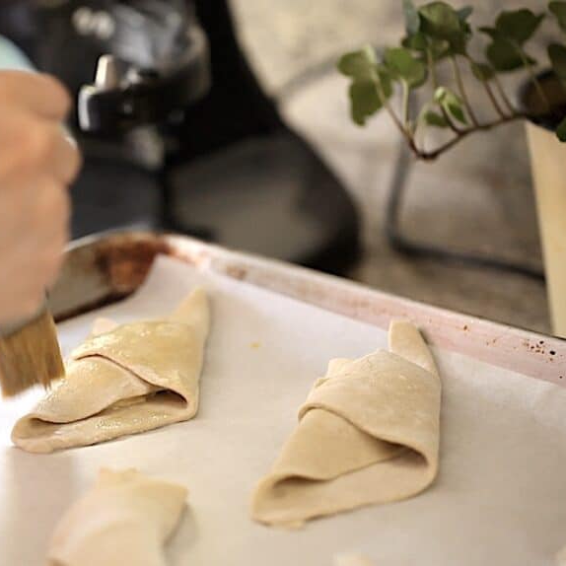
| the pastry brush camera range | 0.673 m |
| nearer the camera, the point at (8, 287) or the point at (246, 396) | The point at (8, 287) |
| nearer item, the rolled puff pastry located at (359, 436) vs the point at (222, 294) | The rolled puff pastry located at (359, 436) |
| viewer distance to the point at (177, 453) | 0.688 m |
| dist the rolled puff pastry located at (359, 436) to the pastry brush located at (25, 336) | 0.144 m |
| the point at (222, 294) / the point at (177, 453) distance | 0.144 m |
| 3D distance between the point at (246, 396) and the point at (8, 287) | 0.193 m |
